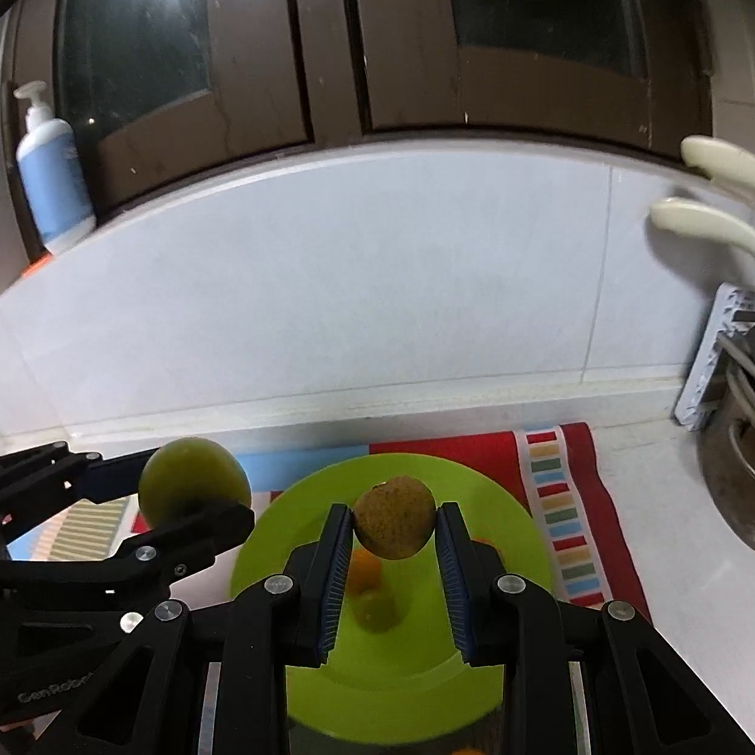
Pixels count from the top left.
Suppose this photo were printed on window glass so it reads correctly from indoors. Seen from outdoors, is the orange fruit at [365, 566] to the right or left of the small green fruit at [191, 470]?
Left.
If the arm slides the small green fruit at [191, 470] to the right in the image, does that move it away from or toward the orange fruit at [365, 566]?
Toward.
Of the statements the orange fruit at [365, 566] is nearer or the small green fruit at [191, 470] is nearer, regarding closeness to the lens, which one is an error?
The orange fruit is nearer.
Rebuilding this photo as paper cutout layers, should the small brown fruit at [396, 511] be placed in front of the orange fruit at [365, 566]?
Yes.
